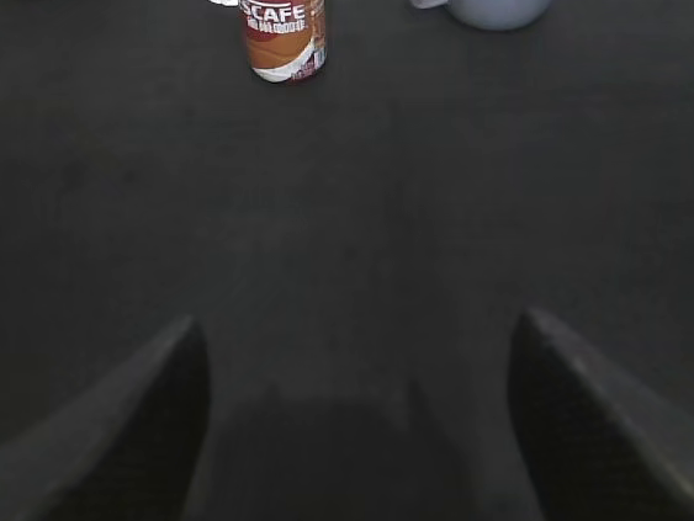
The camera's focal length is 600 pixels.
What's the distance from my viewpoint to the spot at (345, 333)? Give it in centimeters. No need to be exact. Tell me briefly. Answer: The depth of the spot at (345, 333) is 26 cm.
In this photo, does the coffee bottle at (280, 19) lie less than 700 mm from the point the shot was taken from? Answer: Yes
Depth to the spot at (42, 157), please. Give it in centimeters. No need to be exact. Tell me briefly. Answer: Relative to the camera, the spot at (42, 157) sits at a depth of 33 cm.
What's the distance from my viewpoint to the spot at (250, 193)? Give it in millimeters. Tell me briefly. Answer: In this image, the depth of the spot at (250, 193) is roughly 311 mm.
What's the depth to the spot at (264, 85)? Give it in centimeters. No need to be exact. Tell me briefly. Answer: The spot at (264, 85) lies at roughly 36 cm from the camera.
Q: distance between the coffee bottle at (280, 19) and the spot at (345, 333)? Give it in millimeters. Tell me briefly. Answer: The Euclidean distance from the coffee bottle at (280, 19) to the spot at (345, 333) measures 173 mm.
